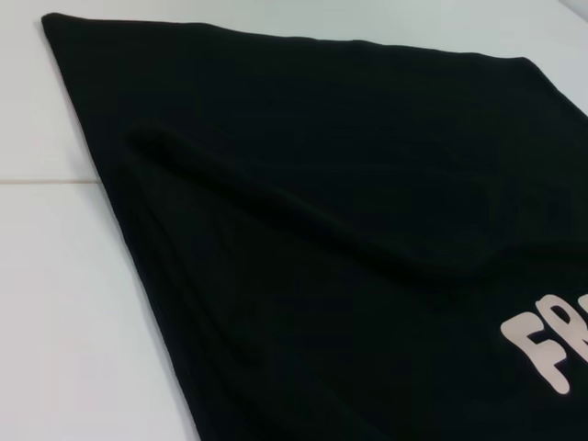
Question: Straight-line distance, the spot at <303, 324> to the spot at <367, 289>?
A: 14 centimeters
B: 5 centimeters
C: 3 centimeters
D: 8 centimeters
Answer: B: 5 centimeters

Question: Is the spot at <367, 289> at less than 12 centimeters from the camera?
A: No
B: Yes
Answer: A: No

Question: Along the viewing direction, how far away is the spot at <324, 41>?
A: 49 centimeters
B: 25 centimeters
Answer: A: 49 centimeters

Question: Along the viewing direction, how far away is the spot at <303, 324>?
A: 39 centimeters
B: 26 centimeters
C: 58 centimeters
Answer: B: 26 centimeters

Question: Determine the distance from the spot at <220, 414> to the spot at <438, 140>.
A: 29 centimeters
B: 20 centimeters
Answer: A: 29 centimeters

Question: Distance to the spot at <394, 176> exceeds distance to the spot at <220, 414> by how much?
A: 16 centimeters
B: 7 centimeters
Answer: A: 16 centimeters

Question: please estimate depth for the spot at <438, 140>
A: 43 centimeters
B: 83 centimeters
Answer: A: 43 centimeters

